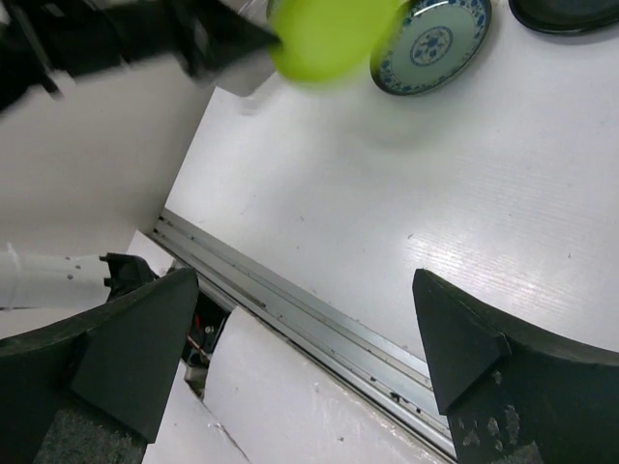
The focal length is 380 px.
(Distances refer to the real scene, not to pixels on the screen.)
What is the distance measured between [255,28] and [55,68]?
0.622 feet

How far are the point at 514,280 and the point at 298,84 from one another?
28.0cm

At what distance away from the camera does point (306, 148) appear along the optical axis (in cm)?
55.2

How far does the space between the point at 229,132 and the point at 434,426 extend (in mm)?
572

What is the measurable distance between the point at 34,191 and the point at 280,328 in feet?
1.742

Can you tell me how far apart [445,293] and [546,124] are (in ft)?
1.030

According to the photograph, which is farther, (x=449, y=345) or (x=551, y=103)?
(x=551, y=103)

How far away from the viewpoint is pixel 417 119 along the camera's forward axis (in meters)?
0.442

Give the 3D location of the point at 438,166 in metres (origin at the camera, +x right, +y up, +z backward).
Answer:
(0.129, 0.067, -0.407)

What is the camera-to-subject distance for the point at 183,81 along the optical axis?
2.612 feet

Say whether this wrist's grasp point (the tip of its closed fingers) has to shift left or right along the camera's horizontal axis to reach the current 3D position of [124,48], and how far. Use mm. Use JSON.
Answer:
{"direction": "left", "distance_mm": 172}

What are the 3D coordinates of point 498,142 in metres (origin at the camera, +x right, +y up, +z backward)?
(0.178, 0.086, -0.373)

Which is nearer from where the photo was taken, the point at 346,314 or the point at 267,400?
the point at 346,314

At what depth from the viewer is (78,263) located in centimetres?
47.9

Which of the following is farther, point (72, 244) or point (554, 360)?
point (72, 244)

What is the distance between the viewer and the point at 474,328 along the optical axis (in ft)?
0.300

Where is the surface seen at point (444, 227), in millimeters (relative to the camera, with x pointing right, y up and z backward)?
(128, 2, -384)

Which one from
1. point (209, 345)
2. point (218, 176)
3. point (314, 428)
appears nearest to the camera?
point (314, 428)

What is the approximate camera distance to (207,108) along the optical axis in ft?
2.552

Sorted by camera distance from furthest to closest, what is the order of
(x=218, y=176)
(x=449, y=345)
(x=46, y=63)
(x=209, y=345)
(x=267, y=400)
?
(x=218, y=176) > (x=209, y=345) > (x=267, y=400) > (x=46, y=63) > (x=449, y=345)

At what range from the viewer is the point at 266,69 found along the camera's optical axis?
65.1cm

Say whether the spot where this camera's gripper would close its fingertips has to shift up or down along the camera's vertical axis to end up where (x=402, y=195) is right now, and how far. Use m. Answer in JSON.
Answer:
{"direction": "up", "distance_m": 0.057}

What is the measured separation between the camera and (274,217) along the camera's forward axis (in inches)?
21.87

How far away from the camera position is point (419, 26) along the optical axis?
47.7 centimetres

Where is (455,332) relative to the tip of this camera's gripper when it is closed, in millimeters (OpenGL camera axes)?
(44, -9, 45)

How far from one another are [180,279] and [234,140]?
1.914 ft

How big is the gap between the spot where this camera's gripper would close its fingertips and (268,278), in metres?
0.390
